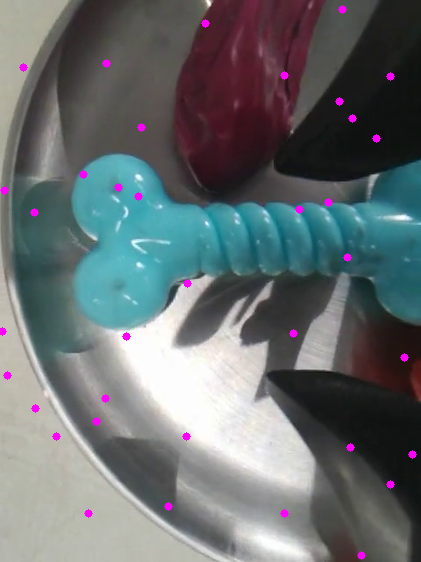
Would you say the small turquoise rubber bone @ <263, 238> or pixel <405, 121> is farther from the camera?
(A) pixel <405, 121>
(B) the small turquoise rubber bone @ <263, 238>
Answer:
B
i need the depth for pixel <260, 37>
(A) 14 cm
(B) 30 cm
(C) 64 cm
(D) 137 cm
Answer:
A
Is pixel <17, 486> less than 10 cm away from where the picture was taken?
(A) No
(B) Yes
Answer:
A
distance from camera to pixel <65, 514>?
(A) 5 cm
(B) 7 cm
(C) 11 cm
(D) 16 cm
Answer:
D
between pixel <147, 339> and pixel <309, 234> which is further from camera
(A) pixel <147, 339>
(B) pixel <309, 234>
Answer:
A
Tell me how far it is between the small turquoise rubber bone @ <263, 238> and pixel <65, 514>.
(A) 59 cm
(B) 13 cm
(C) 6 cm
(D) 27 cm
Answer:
B
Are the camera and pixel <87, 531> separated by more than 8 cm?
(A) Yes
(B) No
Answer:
A
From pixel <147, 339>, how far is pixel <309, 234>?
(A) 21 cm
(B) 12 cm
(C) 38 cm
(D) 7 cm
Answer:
D
